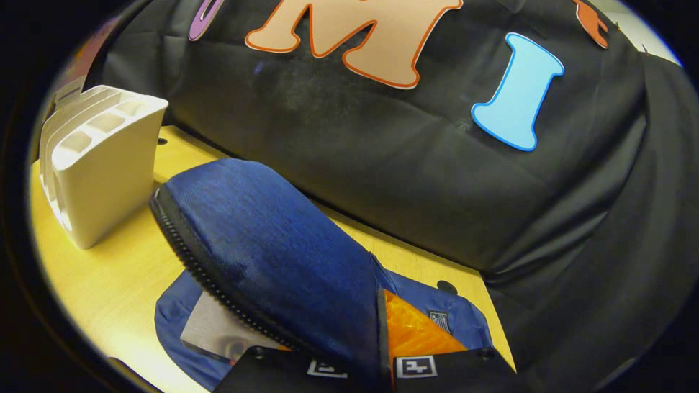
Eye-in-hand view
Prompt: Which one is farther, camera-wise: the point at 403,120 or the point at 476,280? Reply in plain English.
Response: The farther one is the point at 476,280.

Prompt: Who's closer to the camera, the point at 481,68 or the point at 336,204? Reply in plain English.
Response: The point at 481,68 is closer.

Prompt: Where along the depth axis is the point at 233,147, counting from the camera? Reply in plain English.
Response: Roughly 0.489m.

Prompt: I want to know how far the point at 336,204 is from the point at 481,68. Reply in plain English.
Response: Around 0.442m, point to point.

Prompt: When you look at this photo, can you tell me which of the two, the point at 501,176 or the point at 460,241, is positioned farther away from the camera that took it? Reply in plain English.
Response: The point at 460,241 is deeper.

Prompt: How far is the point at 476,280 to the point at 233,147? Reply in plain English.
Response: roughly 0.695m

